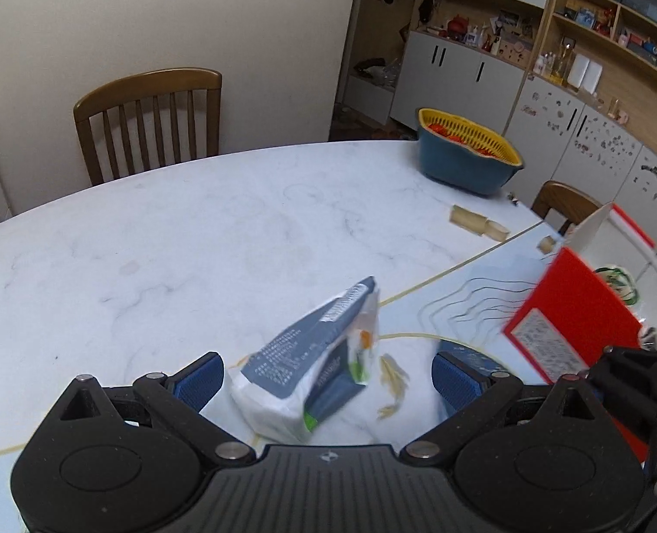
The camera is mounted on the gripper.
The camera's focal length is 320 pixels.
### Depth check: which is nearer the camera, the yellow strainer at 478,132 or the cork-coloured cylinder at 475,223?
The cork-coloured cylinder.

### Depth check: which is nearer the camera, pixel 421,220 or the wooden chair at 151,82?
Pixel 421,220.

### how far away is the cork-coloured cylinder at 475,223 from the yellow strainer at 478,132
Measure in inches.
9.6 in.

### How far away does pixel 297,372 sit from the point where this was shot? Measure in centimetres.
15.3 cm.

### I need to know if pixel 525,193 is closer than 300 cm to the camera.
Yes.

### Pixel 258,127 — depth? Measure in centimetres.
112.4 cm.

